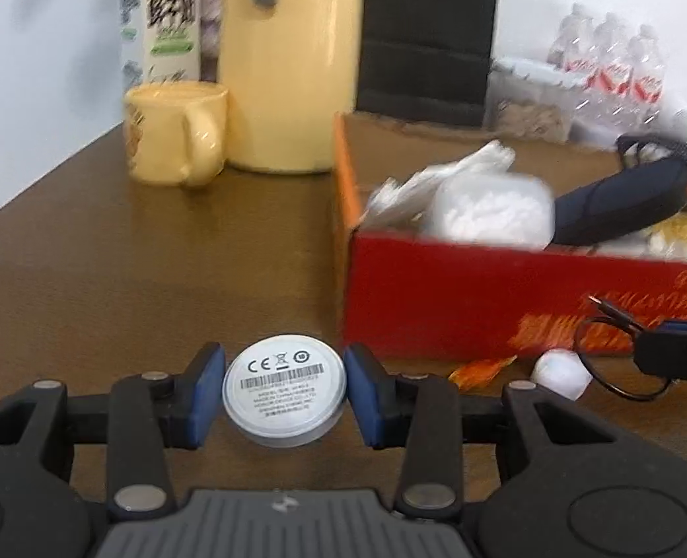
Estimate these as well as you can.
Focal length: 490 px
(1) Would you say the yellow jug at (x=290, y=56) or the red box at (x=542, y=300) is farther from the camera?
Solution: yellow jug
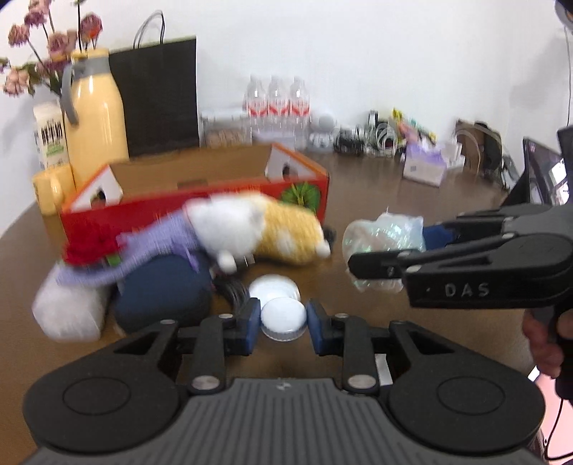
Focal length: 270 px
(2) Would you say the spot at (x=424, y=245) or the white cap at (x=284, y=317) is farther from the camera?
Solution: spot at (x=424, y=245)
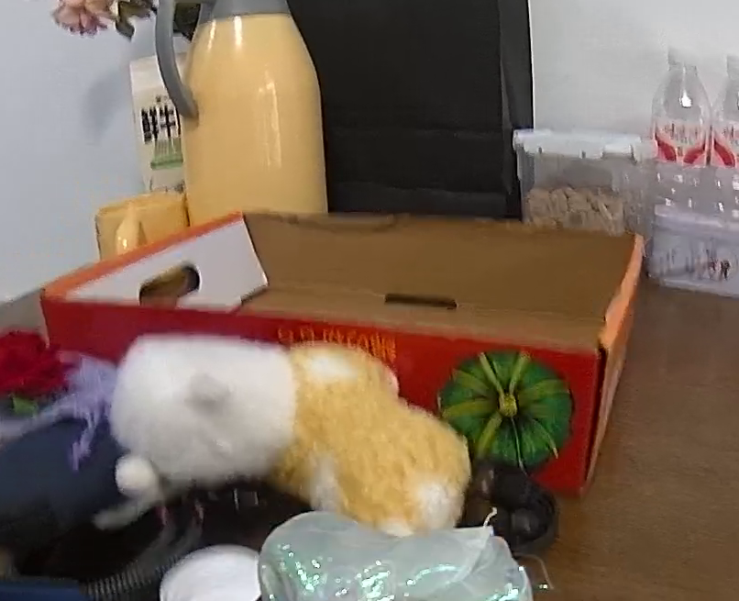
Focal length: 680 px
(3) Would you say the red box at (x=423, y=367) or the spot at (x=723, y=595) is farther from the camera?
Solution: red box at (x=423, y=367)
